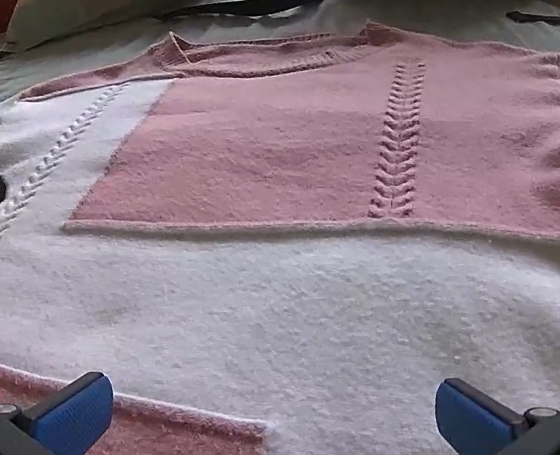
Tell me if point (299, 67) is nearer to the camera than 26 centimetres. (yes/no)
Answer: No
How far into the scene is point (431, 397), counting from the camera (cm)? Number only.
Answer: 16.1
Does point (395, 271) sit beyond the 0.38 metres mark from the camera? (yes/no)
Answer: No
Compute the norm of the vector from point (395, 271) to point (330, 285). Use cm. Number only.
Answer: 2.8
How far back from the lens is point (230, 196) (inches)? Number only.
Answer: 10.4
